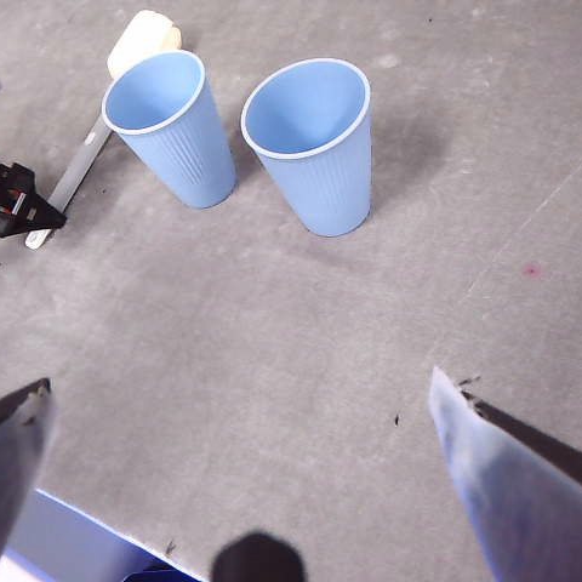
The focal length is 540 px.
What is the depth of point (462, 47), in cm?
46.3
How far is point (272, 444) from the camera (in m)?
0.36
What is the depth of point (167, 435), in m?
0.38
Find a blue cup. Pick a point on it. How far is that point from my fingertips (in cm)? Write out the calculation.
Where the fingertips would meet: pixel (249, 394), depth ≈ 13.4 cm
Blue cup: pixel (306, 118), depth ≈ 39.1 cm
Forward = object depth − fingertip depth = 39.1 − 13.4 = 25.7 cm
Right of the fingertips ≈ 4.0 cm
Down from the fingertips ≈ -14.8 cm
Total distance = √(forward² + right² + down²) = √(25.7² + 4.0² + (-14.8)²) = 29.9 cm
